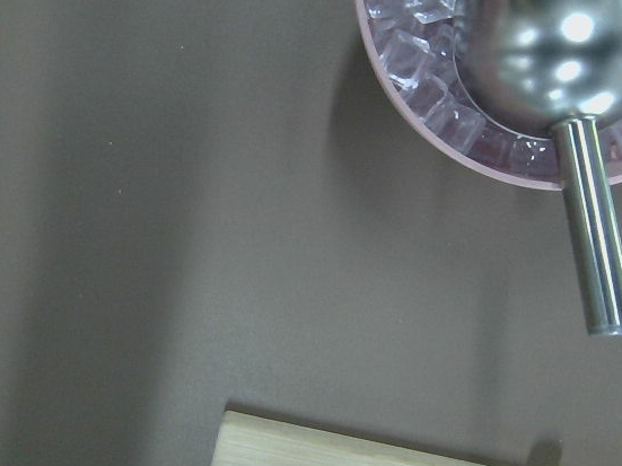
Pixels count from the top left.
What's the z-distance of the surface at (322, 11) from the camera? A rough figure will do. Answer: approximately 324 mm
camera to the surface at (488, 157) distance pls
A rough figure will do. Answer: approximately 262 mm
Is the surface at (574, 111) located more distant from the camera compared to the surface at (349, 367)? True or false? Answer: false
